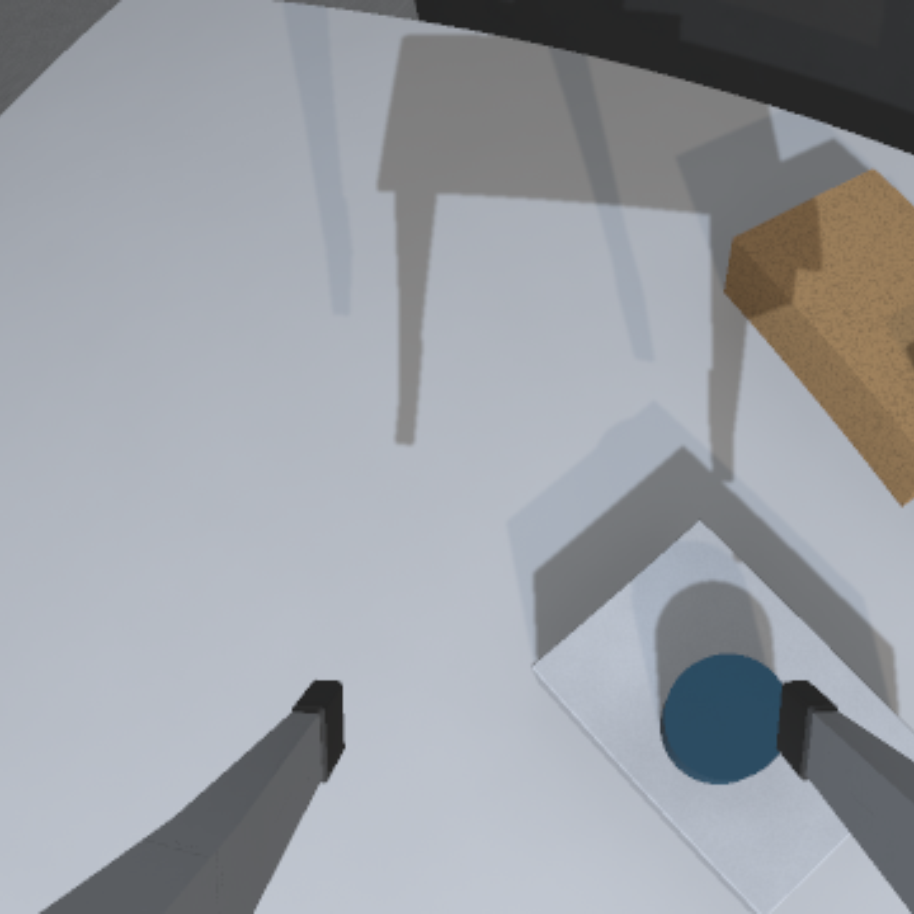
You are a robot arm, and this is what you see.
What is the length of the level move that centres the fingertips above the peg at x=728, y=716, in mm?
35
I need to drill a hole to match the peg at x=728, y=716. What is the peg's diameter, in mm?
29
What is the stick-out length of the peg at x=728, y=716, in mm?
15
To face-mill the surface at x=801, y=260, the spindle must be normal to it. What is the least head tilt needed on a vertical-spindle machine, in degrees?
0
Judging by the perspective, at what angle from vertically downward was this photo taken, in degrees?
28
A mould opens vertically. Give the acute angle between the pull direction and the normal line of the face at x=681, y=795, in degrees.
0
